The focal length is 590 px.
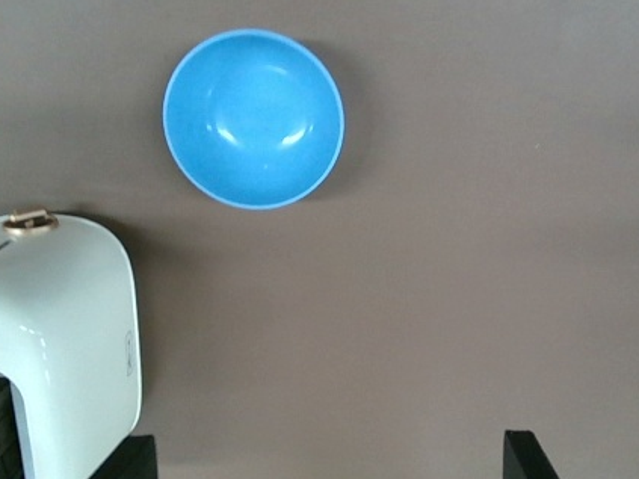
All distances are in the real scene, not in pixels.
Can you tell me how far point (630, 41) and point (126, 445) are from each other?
1.602 ft

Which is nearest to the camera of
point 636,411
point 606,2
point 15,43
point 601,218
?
point 606,2

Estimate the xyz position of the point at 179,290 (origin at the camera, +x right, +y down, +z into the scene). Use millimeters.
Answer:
(-128, 47, 554)

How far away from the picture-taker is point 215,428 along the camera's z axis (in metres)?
0.606

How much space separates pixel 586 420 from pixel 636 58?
36.4 centimetres

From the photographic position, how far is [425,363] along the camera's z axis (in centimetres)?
57.3

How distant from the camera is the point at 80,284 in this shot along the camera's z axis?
0.453m

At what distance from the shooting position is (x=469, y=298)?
0.547 metres

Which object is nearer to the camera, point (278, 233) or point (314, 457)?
point (278, 233)

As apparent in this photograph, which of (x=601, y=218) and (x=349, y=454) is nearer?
(x=601, y=218)

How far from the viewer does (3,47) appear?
48.5 centimetres

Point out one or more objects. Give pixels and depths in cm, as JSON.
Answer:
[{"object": "toaster", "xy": [76, 352], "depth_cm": 43.3}]

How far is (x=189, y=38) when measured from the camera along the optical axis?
0.478m

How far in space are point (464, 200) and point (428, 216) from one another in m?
0.036

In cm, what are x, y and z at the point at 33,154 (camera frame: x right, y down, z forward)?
(-24.1, -7.2, 51.5)

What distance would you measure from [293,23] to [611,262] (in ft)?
1.177

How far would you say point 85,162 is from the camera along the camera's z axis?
51.6cm

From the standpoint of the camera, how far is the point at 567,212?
0.514m
